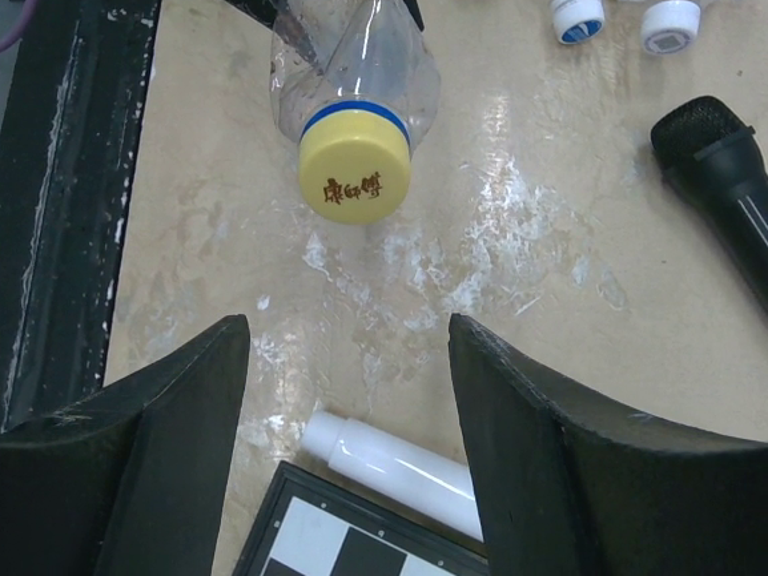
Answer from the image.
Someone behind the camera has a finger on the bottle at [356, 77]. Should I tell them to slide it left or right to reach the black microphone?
Right
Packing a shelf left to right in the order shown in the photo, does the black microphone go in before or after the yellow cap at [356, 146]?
After
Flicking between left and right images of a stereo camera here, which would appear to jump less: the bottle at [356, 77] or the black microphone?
The black microphone
